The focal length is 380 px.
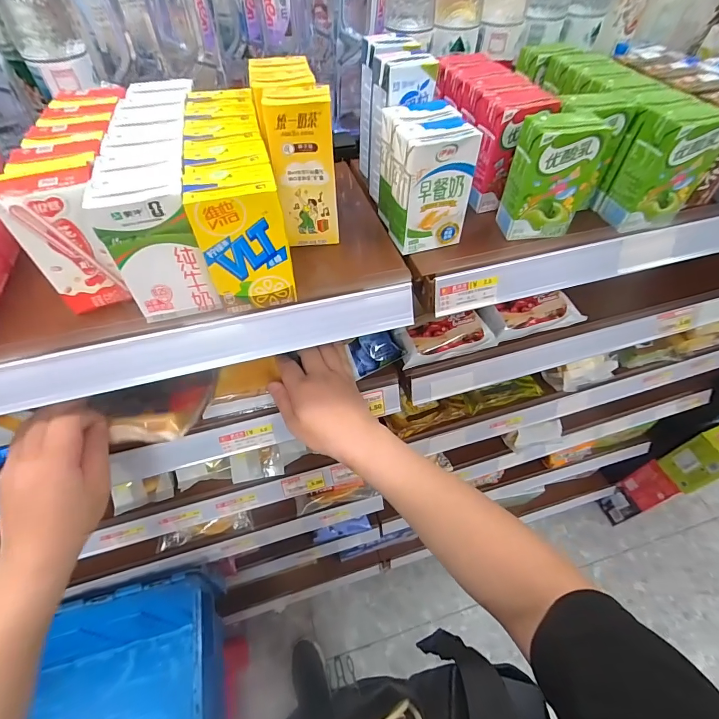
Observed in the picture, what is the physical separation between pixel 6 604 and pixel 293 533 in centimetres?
55.1

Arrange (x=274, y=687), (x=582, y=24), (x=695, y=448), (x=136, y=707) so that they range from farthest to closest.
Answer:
(x=274, y=687) > (x=695, y=448) > (x=136, y=707) > (x=582, y=24)

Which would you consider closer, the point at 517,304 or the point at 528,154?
the point at 528,154

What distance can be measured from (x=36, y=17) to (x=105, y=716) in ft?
4.063

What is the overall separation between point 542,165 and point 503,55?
29.2 centimetres

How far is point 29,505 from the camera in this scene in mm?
313

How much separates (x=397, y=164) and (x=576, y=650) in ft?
1.438

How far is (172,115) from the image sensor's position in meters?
0.356

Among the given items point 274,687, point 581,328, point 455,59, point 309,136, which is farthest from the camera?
point 274,687

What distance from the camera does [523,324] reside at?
0.540m

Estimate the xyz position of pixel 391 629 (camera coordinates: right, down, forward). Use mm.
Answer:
(113, 939, 1338)

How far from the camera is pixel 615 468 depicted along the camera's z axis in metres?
1.433

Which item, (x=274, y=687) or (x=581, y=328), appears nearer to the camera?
(x=581, y=328)

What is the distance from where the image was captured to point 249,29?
45.1cm

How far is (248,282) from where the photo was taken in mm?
321

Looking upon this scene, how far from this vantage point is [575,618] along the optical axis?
12.93 inches

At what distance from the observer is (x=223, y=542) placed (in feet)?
2.610

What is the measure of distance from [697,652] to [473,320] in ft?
5.016

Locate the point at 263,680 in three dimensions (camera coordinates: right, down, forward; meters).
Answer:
(-0.321, 1.073, 1.287)

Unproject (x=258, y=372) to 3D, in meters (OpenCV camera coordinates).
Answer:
(-0.129, 0.017, 0.489)

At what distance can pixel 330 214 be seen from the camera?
1.247ft

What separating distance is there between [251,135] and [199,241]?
0.113m

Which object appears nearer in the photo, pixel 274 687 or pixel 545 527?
pixel 274 687
